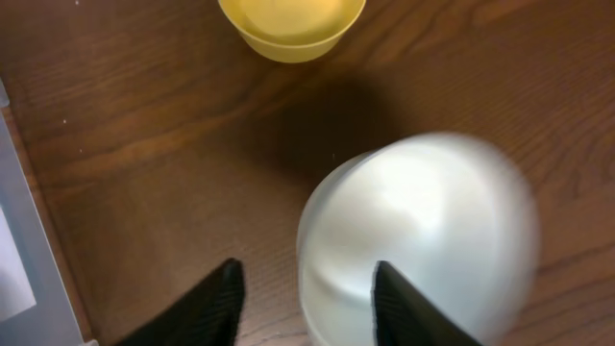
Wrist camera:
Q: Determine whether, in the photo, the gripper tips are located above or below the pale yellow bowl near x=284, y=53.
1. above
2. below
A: 2. below
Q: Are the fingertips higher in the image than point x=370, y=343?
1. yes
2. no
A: 1. yes
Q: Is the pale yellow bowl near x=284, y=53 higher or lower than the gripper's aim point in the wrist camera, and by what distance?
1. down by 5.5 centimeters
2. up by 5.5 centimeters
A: 2. up by 5.5 centimeters
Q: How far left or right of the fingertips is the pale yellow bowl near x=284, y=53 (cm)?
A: Left by 1.6 centimeters
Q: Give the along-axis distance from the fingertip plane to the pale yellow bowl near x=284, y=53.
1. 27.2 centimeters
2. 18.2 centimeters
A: 2. 18.2 centimeters
